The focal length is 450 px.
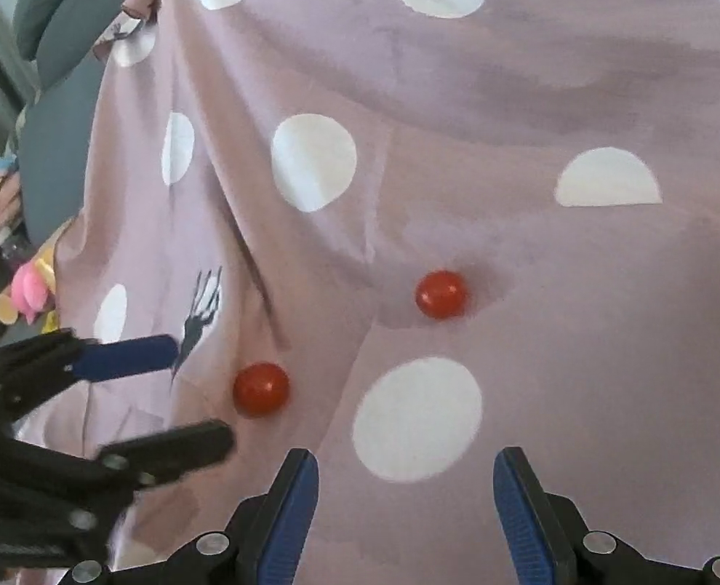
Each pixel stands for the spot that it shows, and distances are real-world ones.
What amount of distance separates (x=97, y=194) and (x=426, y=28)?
386 mm

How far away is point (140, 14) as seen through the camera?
1.205 feet

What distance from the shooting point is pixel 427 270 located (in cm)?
26.5

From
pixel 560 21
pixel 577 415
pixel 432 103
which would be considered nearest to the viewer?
pixel 577 415

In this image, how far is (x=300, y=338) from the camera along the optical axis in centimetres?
29.0

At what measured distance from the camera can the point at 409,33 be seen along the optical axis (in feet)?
0.842

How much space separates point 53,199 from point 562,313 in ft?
2.541

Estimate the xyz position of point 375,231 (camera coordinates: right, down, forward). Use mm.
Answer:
(9, -38, 279)

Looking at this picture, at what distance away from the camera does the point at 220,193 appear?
0.322m

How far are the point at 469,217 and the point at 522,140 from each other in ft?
0.220

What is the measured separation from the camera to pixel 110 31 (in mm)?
402

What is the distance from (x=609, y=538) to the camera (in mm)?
67

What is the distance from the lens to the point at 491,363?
0.216m

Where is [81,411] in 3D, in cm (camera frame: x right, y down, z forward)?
(-27.9, 10.7, 37.0)

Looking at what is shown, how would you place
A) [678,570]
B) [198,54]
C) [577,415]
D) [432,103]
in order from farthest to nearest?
[198,54] > [432,103] > [577,415] > [678,570]

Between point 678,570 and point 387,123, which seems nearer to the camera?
point 678,570

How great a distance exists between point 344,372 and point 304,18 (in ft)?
0.825

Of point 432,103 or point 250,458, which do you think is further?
point 432,103

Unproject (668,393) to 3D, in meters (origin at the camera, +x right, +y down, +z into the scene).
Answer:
(0.126, 0.039, 0.148)

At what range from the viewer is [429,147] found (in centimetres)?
28.6

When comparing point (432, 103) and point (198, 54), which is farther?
point (198, 54)

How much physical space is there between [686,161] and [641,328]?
130 millimetres

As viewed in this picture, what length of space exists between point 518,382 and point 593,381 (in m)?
0.036
